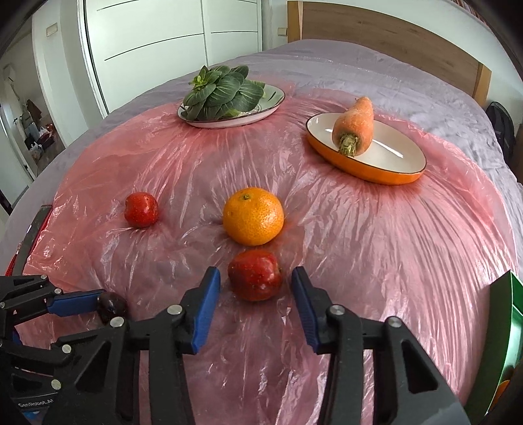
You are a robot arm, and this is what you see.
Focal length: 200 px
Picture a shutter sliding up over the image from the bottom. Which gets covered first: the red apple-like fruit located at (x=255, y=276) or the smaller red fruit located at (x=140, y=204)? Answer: the red apple-like fruit
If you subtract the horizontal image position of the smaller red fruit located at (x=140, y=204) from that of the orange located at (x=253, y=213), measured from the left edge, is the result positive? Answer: yes
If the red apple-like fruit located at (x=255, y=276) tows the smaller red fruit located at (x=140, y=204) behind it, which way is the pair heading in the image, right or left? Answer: right
